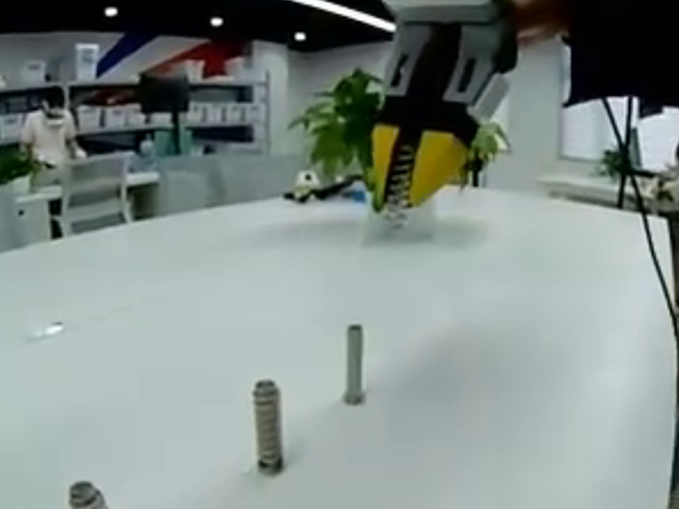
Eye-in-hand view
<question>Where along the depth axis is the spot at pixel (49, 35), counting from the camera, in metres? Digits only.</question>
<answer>4.683</answer>
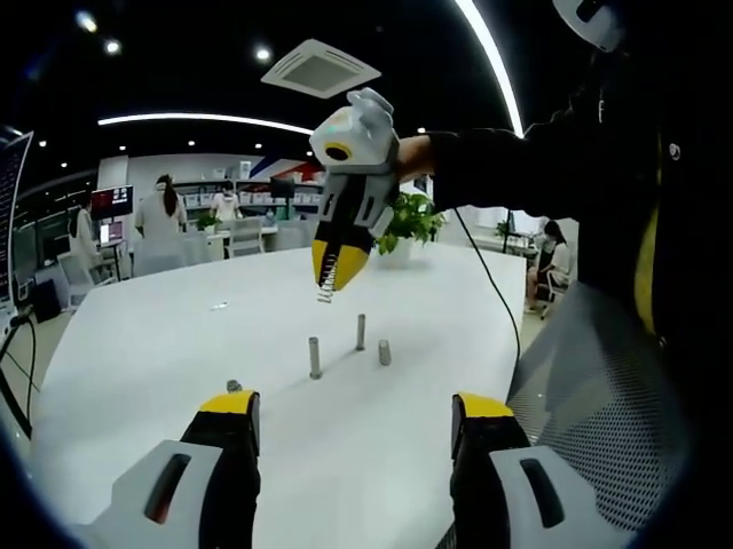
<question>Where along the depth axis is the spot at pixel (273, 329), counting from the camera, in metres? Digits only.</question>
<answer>0.423</answer>
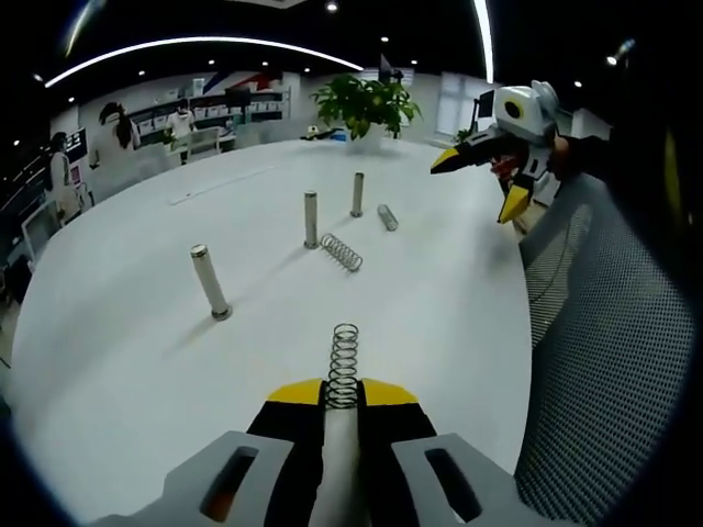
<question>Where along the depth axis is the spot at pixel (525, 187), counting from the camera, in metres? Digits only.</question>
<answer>0.182</answer>
